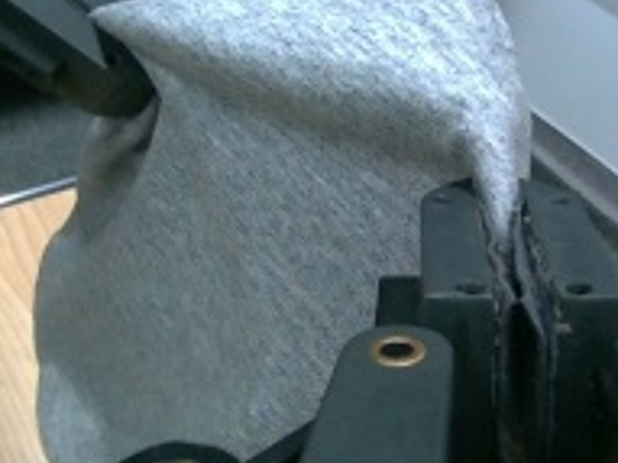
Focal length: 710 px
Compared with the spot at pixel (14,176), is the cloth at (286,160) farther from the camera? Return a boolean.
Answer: false
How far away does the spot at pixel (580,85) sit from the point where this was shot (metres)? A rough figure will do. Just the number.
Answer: 1.6
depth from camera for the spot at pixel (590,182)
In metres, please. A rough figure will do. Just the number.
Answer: 1.6
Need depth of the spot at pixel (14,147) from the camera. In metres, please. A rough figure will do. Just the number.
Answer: 1.6
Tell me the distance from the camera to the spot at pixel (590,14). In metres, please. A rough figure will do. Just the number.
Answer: 1.5
